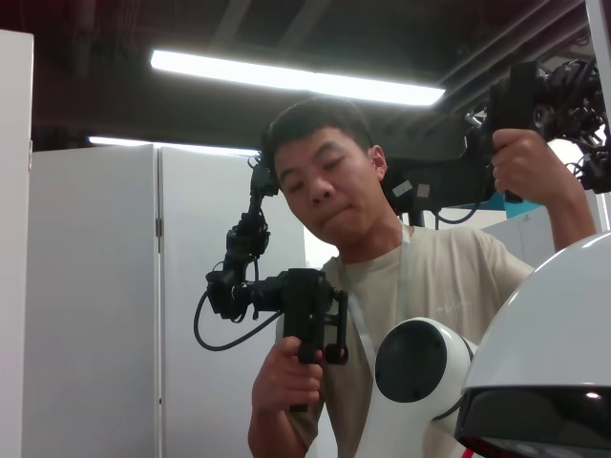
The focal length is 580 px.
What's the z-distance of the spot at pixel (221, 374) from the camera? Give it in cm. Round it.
131 centimeters
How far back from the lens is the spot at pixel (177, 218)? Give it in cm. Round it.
137 centimeters
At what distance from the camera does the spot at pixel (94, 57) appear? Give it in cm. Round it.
483 centimeters
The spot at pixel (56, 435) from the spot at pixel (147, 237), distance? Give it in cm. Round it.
46 centimeters
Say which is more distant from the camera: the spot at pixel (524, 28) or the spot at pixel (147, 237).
the spot at pixel (524, 28)
